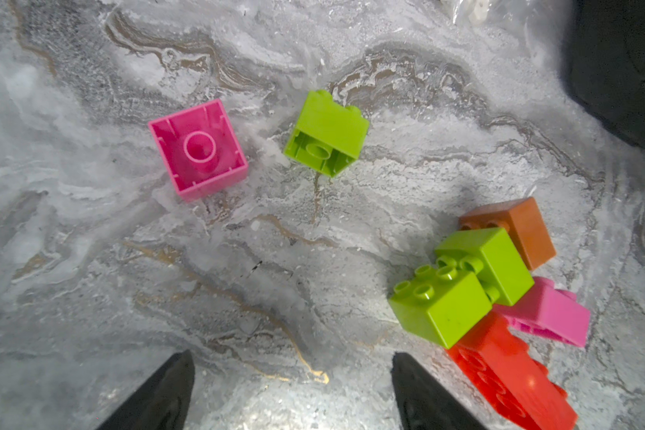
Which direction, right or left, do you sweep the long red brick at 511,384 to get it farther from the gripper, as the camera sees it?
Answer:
right
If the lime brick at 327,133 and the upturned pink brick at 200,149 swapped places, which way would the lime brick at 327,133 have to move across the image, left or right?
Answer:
left
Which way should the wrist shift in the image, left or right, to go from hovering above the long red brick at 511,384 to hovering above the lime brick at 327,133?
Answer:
left
